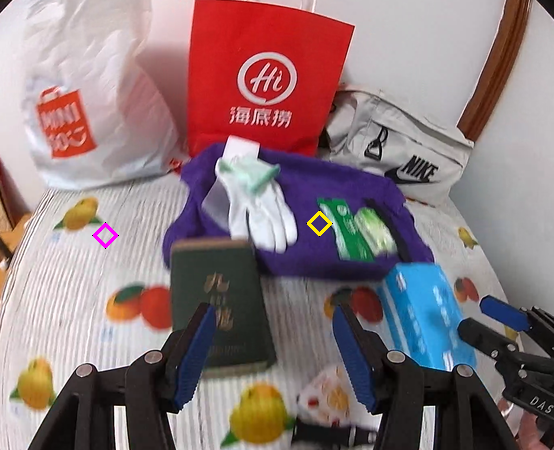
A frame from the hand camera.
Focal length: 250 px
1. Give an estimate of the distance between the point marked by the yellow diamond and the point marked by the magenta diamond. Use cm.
29.8
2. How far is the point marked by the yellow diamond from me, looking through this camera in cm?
35.6
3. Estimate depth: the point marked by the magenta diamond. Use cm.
27.0
